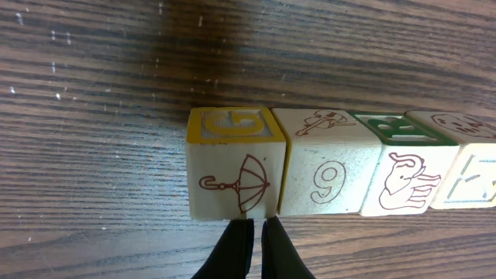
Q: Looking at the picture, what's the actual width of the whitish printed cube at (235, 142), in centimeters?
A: 2.9 cm
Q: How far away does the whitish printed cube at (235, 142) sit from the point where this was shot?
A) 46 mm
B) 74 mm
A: B
